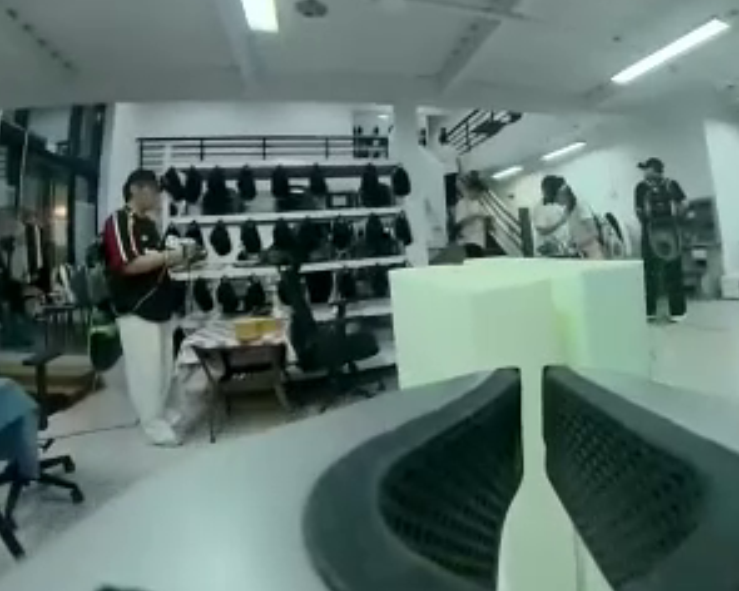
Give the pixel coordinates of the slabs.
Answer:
[512, 306]

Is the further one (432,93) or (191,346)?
(432,93)

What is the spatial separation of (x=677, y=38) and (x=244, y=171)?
3526 mm

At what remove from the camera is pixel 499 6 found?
2075 millimetres

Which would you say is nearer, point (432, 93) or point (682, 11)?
point (682, 11)

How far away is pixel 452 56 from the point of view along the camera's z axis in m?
3.059

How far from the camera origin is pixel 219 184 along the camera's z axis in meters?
3.032

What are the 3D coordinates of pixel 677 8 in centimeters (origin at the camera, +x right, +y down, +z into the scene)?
(230.3, -222.7, 171.1)

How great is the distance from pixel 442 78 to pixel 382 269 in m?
2.048

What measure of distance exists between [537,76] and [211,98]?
134.69 inches

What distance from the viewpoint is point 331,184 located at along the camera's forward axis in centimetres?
329.7

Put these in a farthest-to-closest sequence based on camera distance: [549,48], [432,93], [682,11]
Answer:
1. [432,93]
2. [549,48]
3. [682,11]

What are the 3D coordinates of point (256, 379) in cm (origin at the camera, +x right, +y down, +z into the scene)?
(-78.0, 58.3, 283.8)

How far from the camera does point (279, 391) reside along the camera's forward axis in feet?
8.654

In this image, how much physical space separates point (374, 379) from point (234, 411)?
1088 mm

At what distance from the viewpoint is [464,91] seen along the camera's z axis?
366.2 cm

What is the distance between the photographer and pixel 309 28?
106.49 inches

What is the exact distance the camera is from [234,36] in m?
2.532
